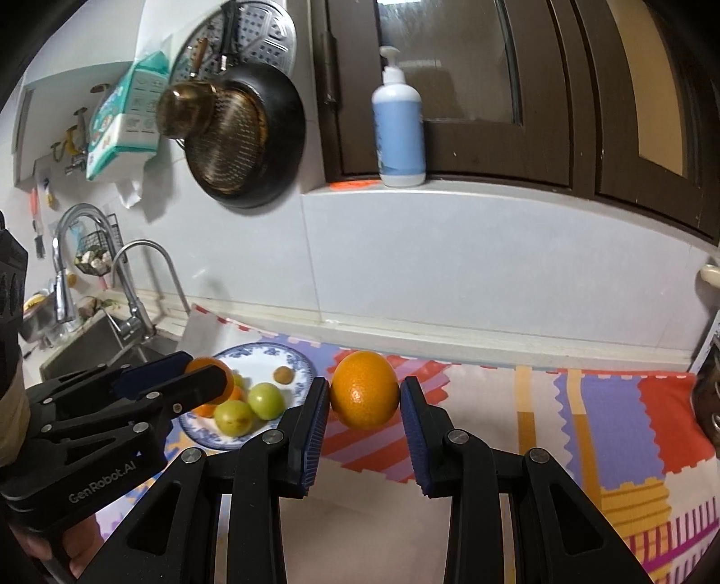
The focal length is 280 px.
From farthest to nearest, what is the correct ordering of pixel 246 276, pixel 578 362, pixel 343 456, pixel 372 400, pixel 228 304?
pixel 228 304 > pixel 246 276 > pixel 578 362 > pixel 343 456 > pixel 372 400

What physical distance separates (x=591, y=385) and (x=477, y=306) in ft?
0.744

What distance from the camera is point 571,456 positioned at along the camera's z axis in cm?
21.2

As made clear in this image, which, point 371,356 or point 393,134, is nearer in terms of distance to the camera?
point 371,356

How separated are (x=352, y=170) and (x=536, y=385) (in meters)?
0.411

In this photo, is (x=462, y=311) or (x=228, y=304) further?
(x=228, y=304)

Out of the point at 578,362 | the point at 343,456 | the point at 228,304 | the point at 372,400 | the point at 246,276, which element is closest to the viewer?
the point at 372,400

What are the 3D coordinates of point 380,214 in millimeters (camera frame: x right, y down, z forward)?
(25, -96, 335)

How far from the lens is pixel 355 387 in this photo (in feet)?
0.365

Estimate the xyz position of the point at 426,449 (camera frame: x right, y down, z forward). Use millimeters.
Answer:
(19, 46, 70)

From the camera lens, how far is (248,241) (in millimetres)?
425

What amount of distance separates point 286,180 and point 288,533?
412 millimetres

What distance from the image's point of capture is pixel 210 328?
0.456m

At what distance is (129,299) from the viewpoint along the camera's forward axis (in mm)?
505

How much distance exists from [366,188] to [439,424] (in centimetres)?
30.7

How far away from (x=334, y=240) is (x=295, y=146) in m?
0.138

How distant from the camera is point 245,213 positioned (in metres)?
0.399

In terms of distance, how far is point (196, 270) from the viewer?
50.8cm

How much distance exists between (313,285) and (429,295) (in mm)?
175

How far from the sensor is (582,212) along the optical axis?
239 mm

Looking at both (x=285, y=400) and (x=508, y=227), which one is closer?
(x=508, y=227)

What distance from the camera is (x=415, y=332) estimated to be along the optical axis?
39.5cm

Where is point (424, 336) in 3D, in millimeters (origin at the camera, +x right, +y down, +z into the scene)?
(93, 63, 389)
